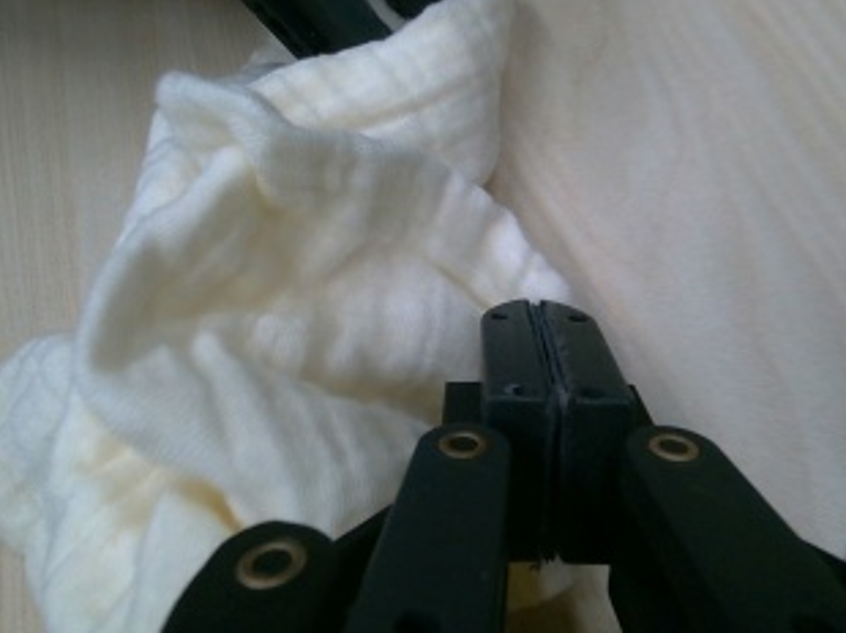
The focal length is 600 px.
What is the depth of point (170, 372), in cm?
9.0
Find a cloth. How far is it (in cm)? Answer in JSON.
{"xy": [227, 407], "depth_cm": 8.9}
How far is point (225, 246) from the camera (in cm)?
9.2
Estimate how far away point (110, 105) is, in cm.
17.0
